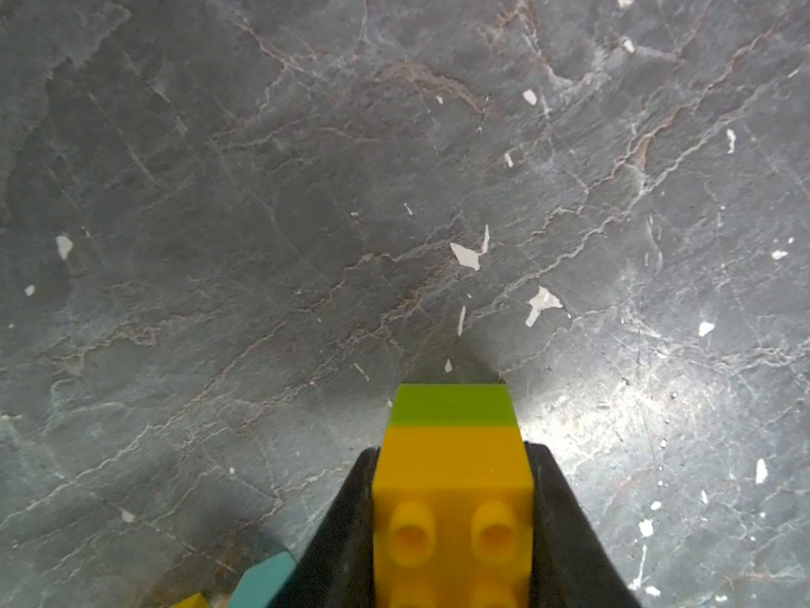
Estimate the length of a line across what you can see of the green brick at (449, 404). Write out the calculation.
True size ≈ 2.9 cm
Edge pixels: (394, 404), (511, 404)
Size in pixels = 511 - 394 = 117 px
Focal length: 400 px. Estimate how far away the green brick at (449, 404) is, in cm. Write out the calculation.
Depth = focal length · true size / size in pixels = 400 · 2.9 / 117 = 9.9 cm
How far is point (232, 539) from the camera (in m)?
0.117
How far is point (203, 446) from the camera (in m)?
0.113
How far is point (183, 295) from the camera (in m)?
0.107
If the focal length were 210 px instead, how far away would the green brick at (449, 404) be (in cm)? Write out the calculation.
Depth = focal length · true size / size in pixels = 210 · 2.9 / 117 = 5.2 cm
